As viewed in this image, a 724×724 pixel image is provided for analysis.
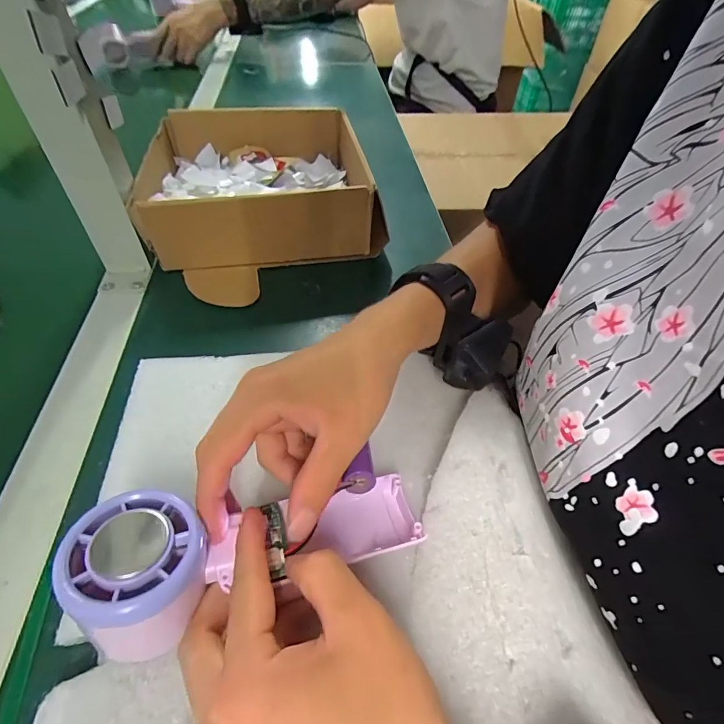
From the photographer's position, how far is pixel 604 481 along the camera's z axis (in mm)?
198

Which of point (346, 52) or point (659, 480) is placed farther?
point (346, 52)

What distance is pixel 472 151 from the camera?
852 mm

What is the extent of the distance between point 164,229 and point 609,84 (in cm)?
33.1

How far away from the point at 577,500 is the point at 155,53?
40.52 inches

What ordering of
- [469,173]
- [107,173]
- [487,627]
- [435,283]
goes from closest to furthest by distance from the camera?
[487,627] → [435,283] → [107,173] → [469,173]

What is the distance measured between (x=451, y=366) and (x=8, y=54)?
1.135ft

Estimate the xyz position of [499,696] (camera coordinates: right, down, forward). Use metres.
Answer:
(0.062, 0.153, 0.190)

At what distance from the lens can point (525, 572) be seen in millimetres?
218

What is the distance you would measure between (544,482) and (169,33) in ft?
3.21

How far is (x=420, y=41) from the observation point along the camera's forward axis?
1085 millimetres

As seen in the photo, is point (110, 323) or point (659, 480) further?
point (110, 323)

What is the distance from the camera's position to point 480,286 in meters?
0.32

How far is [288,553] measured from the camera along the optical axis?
7.96 inches

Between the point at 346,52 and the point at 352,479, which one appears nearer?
the point at 352,479

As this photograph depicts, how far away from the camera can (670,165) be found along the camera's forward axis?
18.5 centimetres

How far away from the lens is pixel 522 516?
0.771ft

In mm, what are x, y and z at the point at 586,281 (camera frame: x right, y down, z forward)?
(113, -40, 209)

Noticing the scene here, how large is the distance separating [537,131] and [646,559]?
3.154 ft

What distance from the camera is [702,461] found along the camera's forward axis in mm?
160

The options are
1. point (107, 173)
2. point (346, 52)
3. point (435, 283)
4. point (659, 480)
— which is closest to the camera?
point (659, 480)

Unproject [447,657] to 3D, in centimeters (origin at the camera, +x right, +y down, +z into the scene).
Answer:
(4.1, 14.2, 19.9)

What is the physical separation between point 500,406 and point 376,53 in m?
1.43
